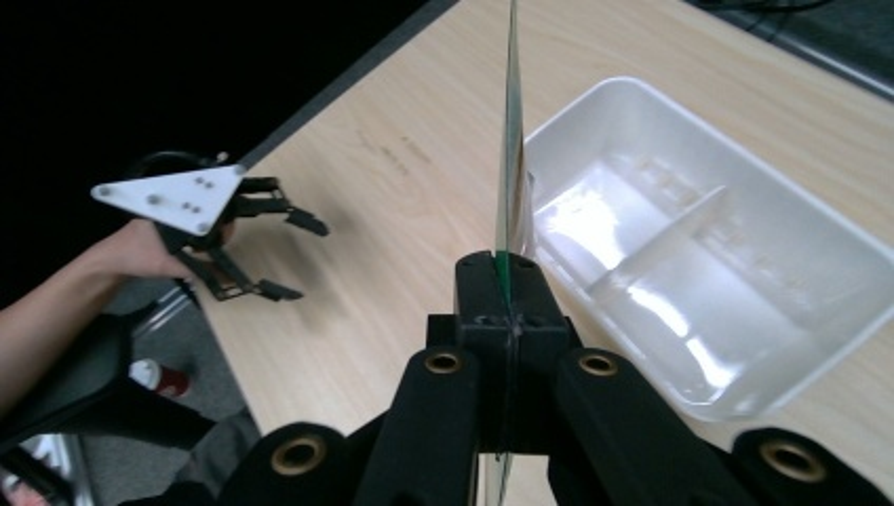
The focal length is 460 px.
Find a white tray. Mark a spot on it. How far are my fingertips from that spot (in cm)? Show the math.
Where the fingertips would meet: pixel (482, 279), depth ≈ 11.2 cm
White tray: pixel (724, 275), depth ≈ 36.2 cm
Ahead = object depth - fingertip depth = 36.2 - 11.2 = 25.0 cm
Right of the fingertips ≈ 21.2 cm
Down from the fingertips ≈ 1.1 cm
Distance = √(ahead² + right² + down²) = √(25.0² + 21.2² + 1.1²) = 32.8 cm
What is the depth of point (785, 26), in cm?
116.3
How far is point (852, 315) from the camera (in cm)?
28.1
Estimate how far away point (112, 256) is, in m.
0.409
